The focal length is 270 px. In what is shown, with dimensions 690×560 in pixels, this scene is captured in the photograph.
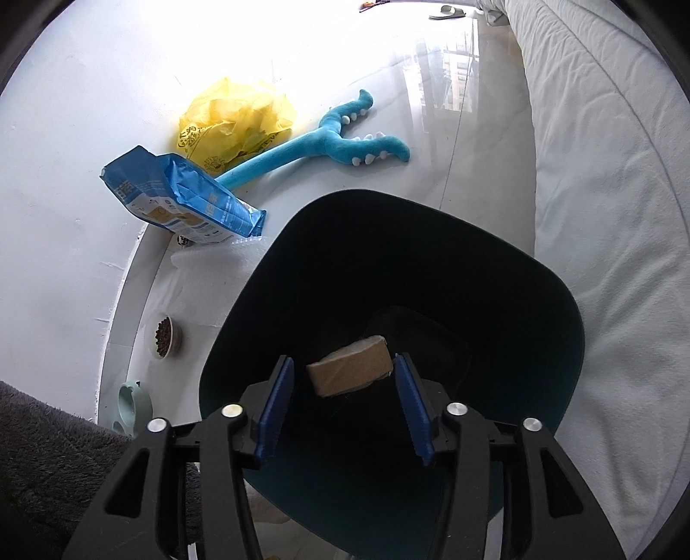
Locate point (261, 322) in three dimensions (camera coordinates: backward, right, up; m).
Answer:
(-0.197, -0.064, -0.025)

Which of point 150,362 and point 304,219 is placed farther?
point 150,362

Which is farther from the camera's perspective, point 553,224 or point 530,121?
point 530,121

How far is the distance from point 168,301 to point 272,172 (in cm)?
43.4

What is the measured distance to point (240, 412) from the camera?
0.243 ft

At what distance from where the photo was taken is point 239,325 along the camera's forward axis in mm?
180

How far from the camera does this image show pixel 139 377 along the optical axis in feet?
1.876

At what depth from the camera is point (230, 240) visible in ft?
1.740

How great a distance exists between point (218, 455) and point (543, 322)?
167mm

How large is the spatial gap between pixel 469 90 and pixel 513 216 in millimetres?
430

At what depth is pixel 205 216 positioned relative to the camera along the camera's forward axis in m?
0.402

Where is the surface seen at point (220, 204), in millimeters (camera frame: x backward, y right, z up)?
(-430, -228, 159)

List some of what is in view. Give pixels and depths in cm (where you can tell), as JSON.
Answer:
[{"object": "brown cardboard tape roll", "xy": [352, 366], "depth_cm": 11.3}, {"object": "yellow plastic bag", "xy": [237, 120], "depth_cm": 52.5}, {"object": "pet food bowl", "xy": [162, 336], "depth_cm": 55.5}, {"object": "blue plush toy", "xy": [327, 142], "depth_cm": 51.6}, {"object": "dark teal trash bin", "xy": [431, 267]}, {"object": "blue packet", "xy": [181, 194], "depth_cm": 34.1}]

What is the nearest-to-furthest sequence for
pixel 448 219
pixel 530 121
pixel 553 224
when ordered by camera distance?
pixel 448 219 < pixel 553 224 < pixel 530 121

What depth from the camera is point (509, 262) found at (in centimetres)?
13.3

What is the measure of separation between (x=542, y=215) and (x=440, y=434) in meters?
0.245

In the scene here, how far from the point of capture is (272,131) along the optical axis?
0.565 metres

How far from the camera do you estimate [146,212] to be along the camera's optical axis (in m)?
0.405
